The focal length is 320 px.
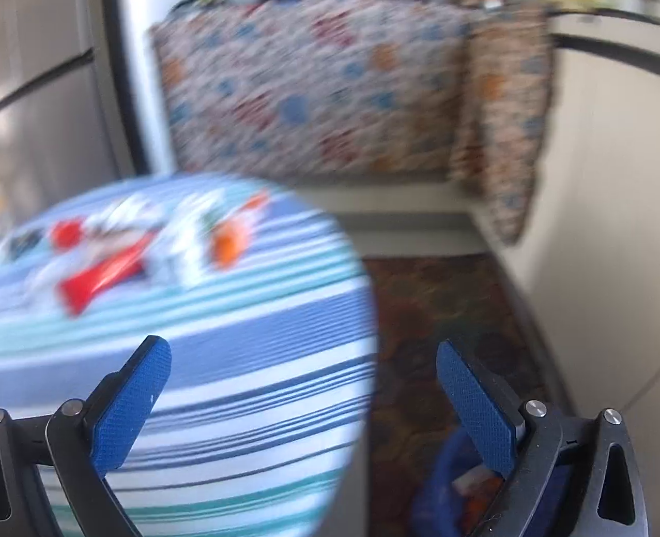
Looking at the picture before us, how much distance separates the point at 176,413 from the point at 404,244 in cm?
102.1

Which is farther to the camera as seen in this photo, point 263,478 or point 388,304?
point 388,304

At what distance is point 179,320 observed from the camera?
0.833ft

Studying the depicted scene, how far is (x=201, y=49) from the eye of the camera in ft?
2.301

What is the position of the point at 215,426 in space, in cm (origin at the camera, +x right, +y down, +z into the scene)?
(-7.3, 10.6, 18.4)

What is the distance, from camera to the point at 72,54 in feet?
1.955

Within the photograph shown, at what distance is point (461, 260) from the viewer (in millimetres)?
1044

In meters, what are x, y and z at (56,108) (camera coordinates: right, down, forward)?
(-0.947, -0.548, 0.699)

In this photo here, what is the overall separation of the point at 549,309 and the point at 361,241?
684 mm

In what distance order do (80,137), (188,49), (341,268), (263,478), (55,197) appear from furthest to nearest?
(55,197)
(80,137)
(188,49)
(341,268)
(263,478)

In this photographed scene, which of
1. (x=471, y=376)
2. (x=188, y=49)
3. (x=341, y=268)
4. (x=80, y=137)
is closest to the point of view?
(x=471, y=376)

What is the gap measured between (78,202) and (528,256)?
104.0 centimetres

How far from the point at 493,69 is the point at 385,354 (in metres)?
0.807

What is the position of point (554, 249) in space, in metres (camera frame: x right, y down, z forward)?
(0.530, -0.034, 0.615)

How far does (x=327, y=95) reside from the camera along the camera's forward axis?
813 mm

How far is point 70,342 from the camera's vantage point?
0.220m

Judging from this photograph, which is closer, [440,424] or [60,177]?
[440,424]

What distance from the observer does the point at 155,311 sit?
0.854ft

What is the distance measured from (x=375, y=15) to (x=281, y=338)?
857 mm

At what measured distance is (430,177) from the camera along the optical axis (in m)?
0.999

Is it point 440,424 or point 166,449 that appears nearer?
point 166,449

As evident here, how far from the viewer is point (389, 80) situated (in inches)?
30.84

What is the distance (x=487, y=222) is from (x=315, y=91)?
0.670 metres
